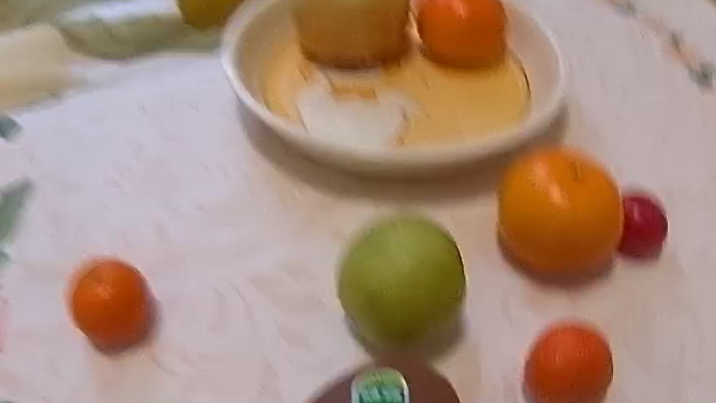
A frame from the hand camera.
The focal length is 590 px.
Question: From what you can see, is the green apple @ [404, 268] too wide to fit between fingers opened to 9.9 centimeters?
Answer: no

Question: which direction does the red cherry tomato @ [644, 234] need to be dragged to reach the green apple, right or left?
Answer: left

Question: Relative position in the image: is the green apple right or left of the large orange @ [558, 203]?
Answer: left

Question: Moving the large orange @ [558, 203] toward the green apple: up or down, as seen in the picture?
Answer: down

